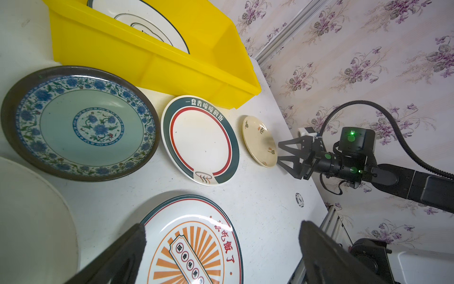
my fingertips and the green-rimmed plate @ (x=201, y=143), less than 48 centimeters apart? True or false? True
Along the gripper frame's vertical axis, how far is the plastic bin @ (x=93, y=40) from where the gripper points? Up: 10.2 centimeters
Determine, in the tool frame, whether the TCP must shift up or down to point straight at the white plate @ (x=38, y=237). Down
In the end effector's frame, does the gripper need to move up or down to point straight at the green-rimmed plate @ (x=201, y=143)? Down
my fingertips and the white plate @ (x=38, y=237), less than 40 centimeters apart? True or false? True
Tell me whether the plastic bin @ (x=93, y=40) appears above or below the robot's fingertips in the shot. Above
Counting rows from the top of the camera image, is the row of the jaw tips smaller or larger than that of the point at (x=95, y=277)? Smaller
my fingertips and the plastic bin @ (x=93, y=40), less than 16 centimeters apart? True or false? False
